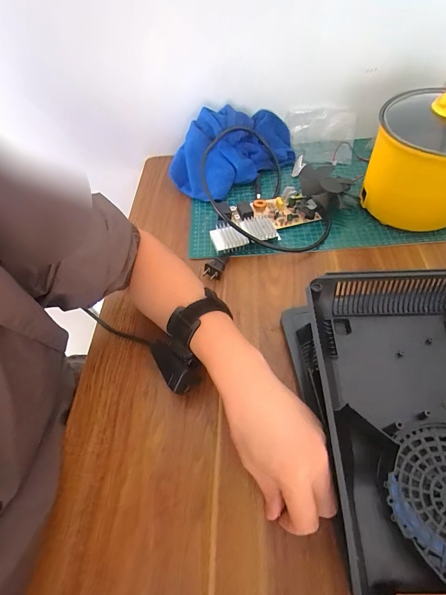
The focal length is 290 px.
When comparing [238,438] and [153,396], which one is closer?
[238,438]

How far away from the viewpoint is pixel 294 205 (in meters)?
0.50

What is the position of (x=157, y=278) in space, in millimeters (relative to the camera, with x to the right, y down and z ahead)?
(-82, -21, 379)

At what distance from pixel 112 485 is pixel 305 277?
14.14 inches

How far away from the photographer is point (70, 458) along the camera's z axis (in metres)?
0.30

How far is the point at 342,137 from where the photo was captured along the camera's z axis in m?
0.61

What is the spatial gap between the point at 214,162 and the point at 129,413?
435mm

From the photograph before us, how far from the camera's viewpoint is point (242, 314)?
40.1 cm

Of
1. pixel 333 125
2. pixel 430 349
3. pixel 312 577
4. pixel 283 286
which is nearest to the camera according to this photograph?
pixel 312 577

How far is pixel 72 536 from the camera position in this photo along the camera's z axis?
260mm

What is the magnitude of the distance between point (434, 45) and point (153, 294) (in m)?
0.57

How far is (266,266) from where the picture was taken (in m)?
0.45

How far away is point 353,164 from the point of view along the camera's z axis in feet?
1.92

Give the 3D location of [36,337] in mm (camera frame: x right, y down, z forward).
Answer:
(-170, 39, 272)

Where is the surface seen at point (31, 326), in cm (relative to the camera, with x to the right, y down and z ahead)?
(-16.7, 2.8, 26.2)

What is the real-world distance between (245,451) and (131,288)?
25.4cm

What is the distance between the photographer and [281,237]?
474 millimetres

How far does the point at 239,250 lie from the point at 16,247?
0.28 m

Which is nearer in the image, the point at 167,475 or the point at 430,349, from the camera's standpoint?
the point at 167,475

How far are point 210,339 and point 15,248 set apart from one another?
0.598ft

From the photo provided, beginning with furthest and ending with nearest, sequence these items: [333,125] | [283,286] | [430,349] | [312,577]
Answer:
[333,125]
[283,286]
[430,349]
[312,577]

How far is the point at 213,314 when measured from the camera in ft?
1.00

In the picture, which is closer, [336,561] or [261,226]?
[336,561]
